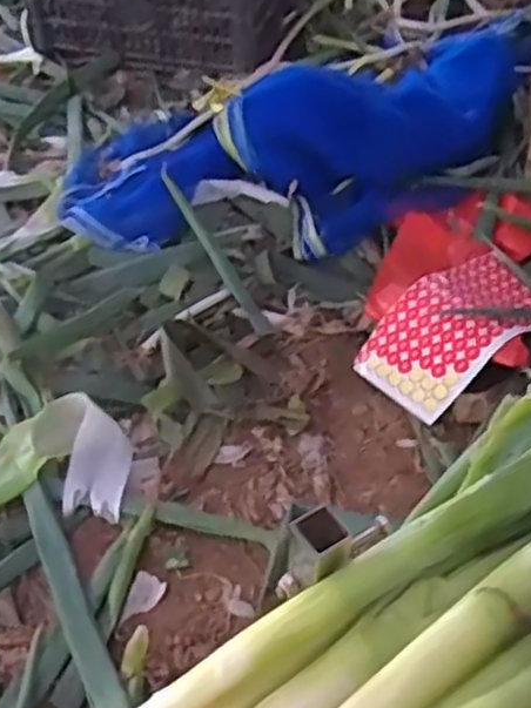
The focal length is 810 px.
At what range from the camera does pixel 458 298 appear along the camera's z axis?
1.110 m

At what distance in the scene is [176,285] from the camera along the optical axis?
1145 mm

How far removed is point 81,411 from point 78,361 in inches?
3.61

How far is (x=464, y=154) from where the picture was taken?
1.350m

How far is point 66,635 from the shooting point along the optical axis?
2.659 feet

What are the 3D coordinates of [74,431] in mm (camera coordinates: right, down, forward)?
(-230, 95, 970)

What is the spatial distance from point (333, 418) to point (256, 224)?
14.65 inches

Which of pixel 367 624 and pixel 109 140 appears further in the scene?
pixel 109 140

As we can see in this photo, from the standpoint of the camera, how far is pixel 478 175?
134.2 centimetres

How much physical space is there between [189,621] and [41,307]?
48.1cm

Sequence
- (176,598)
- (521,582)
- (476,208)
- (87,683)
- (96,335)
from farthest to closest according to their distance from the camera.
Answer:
(476,208)
(96,335)
(176,598)
(87,683)
(521,582)

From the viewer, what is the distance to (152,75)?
1.588 m

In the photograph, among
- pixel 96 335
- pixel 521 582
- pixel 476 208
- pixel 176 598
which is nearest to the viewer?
pixel 521 582

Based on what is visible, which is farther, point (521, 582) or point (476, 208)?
point (476, 208)

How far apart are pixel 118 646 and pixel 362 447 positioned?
38.9 cm

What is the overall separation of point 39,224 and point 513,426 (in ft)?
3.069

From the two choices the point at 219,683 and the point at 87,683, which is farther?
the point at 87,683

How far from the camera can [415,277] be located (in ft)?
3.829

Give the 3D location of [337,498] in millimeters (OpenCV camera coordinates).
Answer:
(87, 174, 954)

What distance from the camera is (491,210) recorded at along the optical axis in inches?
49.84

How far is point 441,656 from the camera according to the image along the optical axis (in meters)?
0.401

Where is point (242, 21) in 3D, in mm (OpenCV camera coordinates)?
(-41, -592, 1523)

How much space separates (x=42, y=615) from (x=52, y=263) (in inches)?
20.26
